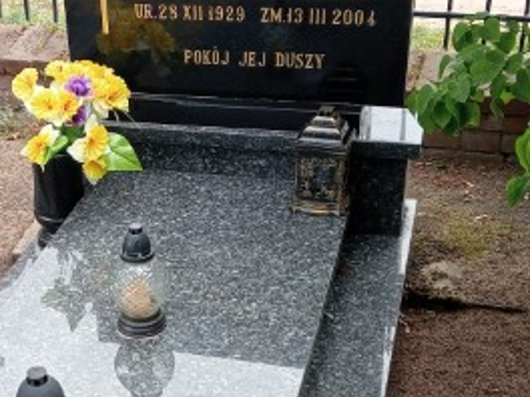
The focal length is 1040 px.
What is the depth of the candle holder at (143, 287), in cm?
220.4
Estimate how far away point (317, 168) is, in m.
2.445
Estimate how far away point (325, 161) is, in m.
2.445
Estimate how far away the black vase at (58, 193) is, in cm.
266.2
